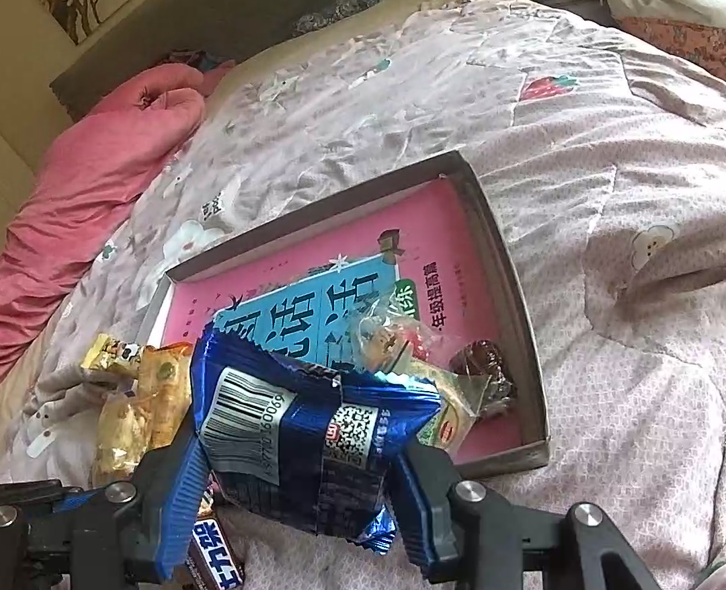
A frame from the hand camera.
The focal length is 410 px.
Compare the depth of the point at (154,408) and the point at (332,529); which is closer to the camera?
point at (332,529)

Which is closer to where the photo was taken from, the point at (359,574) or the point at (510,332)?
point at (359,574)

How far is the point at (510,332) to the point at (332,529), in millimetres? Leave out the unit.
144

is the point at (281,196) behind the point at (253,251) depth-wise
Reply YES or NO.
YES

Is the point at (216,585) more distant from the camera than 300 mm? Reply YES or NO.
NO

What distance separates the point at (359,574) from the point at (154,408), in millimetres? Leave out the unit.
170

